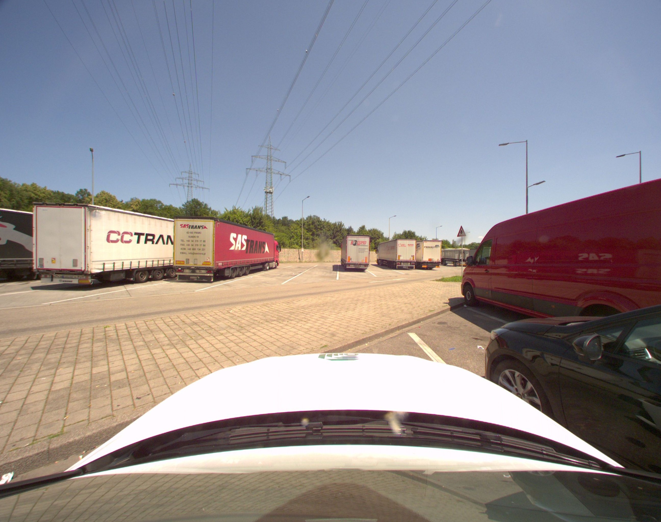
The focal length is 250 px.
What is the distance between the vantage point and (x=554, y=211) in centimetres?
472

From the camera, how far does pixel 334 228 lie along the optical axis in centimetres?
5985

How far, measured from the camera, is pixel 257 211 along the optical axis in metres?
45.7

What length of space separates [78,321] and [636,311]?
30.7 feet

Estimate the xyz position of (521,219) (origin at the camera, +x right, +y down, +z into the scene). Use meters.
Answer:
(4.28, -0.91, 5.67)

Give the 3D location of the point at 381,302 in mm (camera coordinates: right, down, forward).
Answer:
(1526, 1382, 8083)

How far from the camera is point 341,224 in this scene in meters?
63.2

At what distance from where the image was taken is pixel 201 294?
10933 mm

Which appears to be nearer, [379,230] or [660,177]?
[660,177]

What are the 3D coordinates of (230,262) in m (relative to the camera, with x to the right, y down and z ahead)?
(-7.33, 0.24, 17.38)

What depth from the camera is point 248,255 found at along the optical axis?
67.5 feet

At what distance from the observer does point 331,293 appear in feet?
35.3

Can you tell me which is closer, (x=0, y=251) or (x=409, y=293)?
(x=409, y=293)

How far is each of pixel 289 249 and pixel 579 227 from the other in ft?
148

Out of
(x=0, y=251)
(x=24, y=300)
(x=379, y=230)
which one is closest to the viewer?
(x=24, y=300)

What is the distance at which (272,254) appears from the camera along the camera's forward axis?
27814mm

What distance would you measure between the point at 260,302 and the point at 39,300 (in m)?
8.86

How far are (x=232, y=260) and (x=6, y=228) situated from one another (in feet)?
37.5

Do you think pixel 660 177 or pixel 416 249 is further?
pixel 416 249

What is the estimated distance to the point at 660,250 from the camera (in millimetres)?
3026

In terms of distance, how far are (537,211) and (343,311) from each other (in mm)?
4878

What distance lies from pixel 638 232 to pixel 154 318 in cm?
864

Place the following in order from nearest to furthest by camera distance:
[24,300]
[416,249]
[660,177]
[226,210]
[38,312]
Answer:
[660,177]
[38,312]
[24,300]
[416,249]
[226,210]
